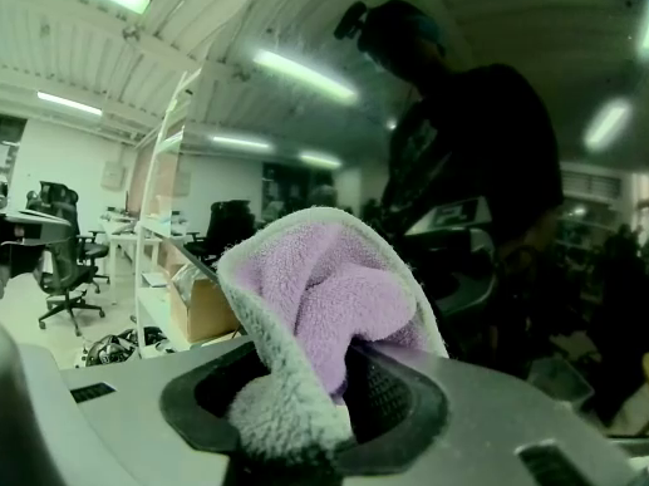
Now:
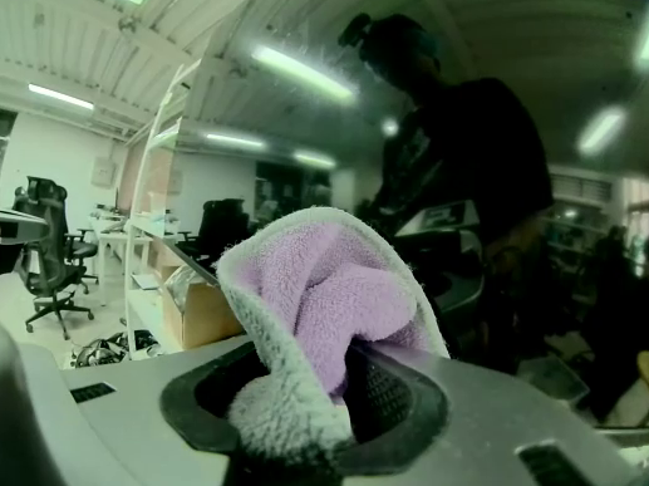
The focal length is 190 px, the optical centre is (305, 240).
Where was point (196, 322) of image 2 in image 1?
[201, 316]
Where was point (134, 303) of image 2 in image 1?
[144, 300]
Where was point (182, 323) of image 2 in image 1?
[187, 317]
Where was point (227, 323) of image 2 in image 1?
[230, 319]
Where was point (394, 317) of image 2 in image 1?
moved
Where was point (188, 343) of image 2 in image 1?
[194, 336]
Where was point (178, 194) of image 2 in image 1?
[186, 195]
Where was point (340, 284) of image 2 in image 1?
moved
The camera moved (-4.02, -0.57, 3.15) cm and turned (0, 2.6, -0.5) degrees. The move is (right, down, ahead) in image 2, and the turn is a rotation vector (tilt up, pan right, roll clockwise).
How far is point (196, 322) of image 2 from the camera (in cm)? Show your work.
Same point in image 1: (201, 316)
Lens distortion: too large to triangulate
Depth ≈ 57.0 cm
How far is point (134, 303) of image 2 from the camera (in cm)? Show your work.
Same point in image 1: (144, 300)
Lens distortion: too large to triangulate
Depth ≈ 83.1 cm
